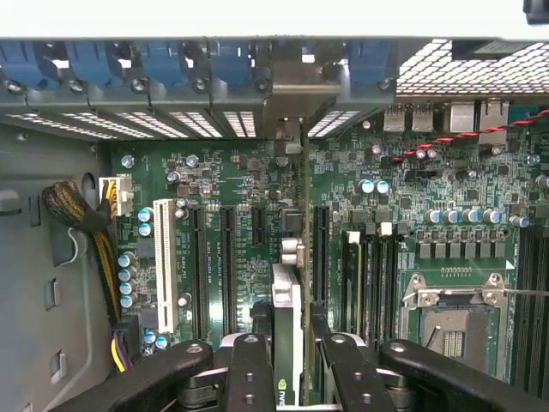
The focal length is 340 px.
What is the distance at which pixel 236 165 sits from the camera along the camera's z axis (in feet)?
0.73

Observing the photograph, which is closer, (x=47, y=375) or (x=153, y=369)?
(x=153, y=369)

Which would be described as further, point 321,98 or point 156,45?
point 321,98

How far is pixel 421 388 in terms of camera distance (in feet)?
0.31

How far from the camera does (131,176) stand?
8.75 inches

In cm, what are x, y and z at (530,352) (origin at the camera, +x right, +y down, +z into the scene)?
(18.4, 10.2, 24.0)

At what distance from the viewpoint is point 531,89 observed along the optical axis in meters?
0.18

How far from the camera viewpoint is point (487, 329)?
0.24 metres

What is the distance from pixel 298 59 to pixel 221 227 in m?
0.14

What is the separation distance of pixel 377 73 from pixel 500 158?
0.17m

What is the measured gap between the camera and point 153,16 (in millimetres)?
70

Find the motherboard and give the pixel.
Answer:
[224,172]

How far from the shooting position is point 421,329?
0.770ft

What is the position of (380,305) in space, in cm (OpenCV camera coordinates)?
(7.4, 6.6, 23.2)

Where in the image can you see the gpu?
[287, 300]

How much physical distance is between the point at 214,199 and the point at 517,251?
8.40 inches

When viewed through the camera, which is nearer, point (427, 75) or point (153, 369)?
point (153, 369)

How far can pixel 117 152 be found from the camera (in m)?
0.22

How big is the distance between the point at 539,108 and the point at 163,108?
22.9 centimetres
